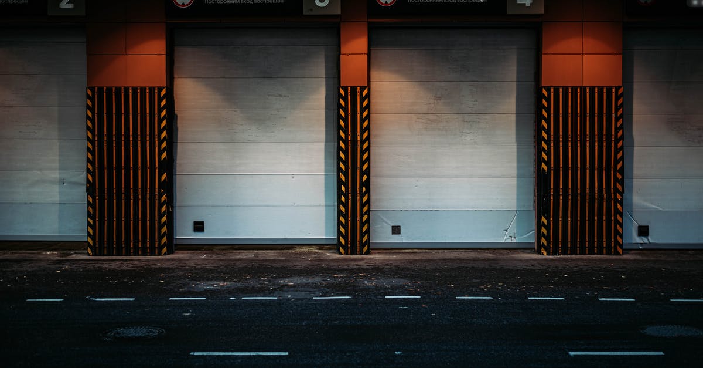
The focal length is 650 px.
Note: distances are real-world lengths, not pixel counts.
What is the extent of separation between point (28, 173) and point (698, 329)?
13014mm

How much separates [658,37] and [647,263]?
16.1 feet

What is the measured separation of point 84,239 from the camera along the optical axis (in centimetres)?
1423

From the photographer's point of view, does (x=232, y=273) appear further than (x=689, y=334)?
Yes

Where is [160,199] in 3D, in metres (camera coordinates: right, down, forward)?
(-3.95, 0.32, 13.41)

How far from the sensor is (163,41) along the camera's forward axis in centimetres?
1341

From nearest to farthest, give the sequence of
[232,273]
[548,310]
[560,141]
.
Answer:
[548,310] → [232,273] → [560,141]

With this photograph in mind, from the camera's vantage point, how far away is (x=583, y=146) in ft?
43.9

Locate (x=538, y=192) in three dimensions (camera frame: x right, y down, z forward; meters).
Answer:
(3.94, 0.19, 13.65)

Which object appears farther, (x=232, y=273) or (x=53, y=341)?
(x=232, y=273)

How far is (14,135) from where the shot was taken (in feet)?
46.1

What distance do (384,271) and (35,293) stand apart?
18.4 ft

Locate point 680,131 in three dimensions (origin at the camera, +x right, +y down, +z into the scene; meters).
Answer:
(7.05, -1.13, 13.88)

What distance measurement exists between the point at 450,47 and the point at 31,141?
9.28 meters

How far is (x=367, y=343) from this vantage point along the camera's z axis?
705 centimetres

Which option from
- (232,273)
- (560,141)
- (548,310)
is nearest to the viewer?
(548,310)

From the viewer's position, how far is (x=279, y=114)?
14.0 meters

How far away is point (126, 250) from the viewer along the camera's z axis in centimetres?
1345

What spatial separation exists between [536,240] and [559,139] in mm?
2190

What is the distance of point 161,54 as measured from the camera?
13391mm

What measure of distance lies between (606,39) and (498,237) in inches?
184

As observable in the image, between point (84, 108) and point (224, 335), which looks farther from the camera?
point (84, 108)

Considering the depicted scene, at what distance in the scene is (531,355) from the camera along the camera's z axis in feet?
21.6
